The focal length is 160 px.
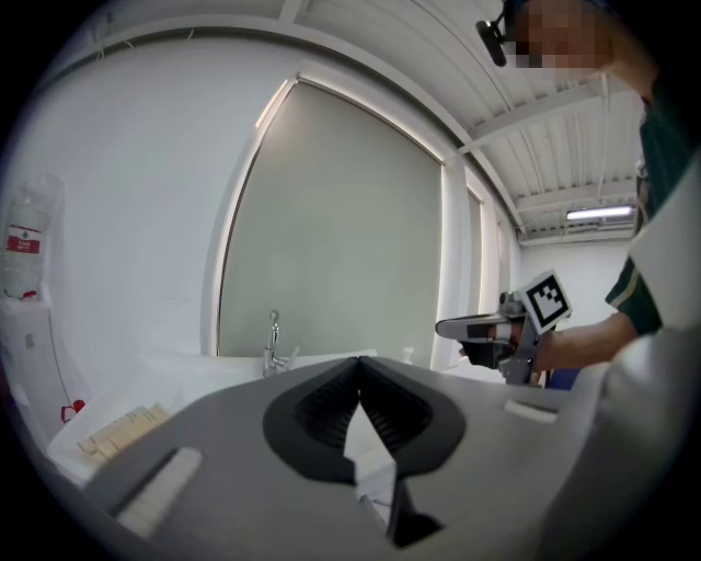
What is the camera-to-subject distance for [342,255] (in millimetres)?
863

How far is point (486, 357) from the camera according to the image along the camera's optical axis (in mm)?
203

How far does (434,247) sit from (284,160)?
4.033 ft

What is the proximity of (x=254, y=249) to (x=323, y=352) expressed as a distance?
0.598 m

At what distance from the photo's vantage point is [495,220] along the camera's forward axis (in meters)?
1.791

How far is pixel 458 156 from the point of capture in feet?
4.333

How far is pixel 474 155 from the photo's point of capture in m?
1.302

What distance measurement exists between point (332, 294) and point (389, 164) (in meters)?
1.005

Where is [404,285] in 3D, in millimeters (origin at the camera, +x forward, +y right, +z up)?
(1097, 357, -39)

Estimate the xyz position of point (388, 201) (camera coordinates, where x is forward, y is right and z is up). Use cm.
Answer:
(102.9, 23.9, 52.5)

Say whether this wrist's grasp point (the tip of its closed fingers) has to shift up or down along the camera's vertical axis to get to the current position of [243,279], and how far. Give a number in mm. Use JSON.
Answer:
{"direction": "up", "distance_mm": 52}

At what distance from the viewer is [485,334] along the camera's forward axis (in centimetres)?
18.7

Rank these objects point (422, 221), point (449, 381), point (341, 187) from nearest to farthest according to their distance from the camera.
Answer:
point (449, 381), point (341, 187), point (422, 221)

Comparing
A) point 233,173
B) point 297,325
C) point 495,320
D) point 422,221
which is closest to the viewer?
point 495,320

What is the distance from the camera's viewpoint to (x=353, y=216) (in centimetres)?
89.7

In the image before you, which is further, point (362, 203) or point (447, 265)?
point (447, 265)

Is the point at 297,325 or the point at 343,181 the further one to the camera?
the point at 343,181

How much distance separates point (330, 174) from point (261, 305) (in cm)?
76.9

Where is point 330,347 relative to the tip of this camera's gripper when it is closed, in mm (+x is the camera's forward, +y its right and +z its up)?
(713, -123, -303)

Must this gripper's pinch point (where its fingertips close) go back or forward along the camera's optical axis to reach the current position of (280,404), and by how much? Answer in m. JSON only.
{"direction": "back", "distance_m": 0.055}

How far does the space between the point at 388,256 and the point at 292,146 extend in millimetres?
852

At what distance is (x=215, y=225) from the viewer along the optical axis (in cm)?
46.9

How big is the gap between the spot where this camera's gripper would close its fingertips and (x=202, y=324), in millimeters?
641

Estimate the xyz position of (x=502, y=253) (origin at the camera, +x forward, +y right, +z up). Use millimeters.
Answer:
(2254, 2575, 449)

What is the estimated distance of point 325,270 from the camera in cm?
81.7

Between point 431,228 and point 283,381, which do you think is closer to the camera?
point 283,381

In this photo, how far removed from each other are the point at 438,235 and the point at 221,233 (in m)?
1.506
